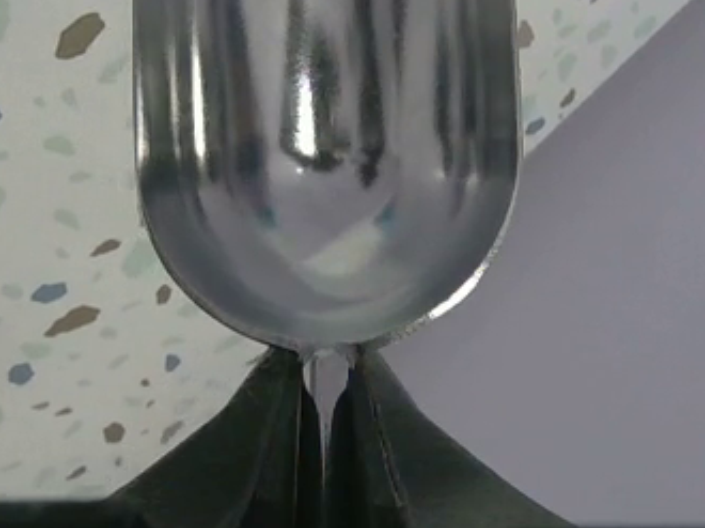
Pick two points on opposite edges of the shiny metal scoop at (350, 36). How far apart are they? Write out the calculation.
Actual size ≈ 5.8 cm
Opposite edges: (135, 36), (513, 36)
Apparent size = 513 - 135 = 378 px
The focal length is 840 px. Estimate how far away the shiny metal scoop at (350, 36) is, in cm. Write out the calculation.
Distance from the camera = focal length * actual size / apparent size = 840 * 5.8 / 378 = 12.9 cm
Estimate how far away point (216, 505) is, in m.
0.074
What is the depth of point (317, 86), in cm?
12.4
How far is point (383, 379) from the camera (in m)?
0.117
